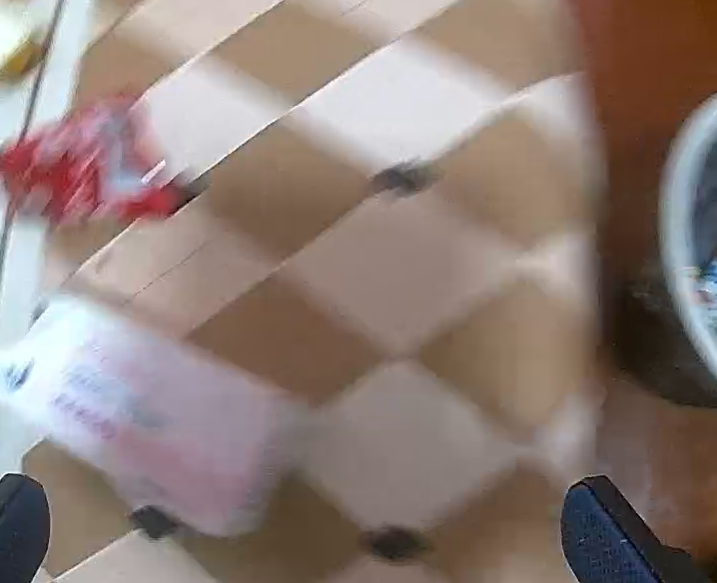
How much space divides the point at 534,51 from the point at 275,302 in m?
0.137

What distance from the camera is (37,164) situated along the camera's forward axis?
7.79 inches

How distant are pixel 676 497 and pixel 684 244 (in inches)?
13.55

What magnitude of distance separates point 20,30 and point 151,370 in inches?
8.01

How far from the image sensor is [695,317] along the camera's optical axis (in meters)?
0.338

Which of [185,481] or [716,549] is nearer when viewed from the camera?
[185,481]

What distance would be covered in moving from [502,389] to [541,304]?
0.101 ft

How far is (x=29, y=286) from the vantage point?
0.229m

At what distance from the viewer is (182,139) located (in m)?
0.231

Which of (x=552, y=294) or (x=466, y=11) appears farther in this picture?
(x=466, y=11)

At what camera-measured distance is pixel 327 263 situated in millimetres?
211

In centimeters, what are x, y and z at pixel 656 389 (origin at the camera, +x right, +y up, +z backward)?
(31.2, -10.0, -58.6)

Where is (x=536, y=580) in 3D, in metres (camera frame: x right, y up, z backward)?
(0.059, -0.093, -0.179)

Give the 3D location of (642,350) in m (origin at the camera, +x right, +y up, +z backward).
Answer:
(0.297, -0.060, -0.595)

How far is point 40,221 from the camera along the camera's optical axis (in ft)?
0.771

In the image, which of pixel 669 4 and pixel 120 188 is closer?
pixel 120 188

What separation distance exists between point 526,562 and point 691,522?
0.499 meters

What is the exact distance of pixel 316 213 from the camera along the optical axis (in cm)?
21.5

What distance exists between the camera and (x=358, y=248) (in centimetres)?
21.0

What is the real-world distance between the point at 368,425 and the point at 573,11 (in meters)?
0.694

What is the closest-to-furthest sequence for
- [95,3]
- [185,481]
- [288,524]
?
[185,481]
[288,524]
[95,3]

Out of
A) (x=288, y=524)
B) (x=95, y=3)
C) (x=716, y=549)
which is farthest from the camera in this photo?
(x=716, y=549)

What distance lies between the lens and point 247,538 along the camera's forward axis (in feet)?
0.637
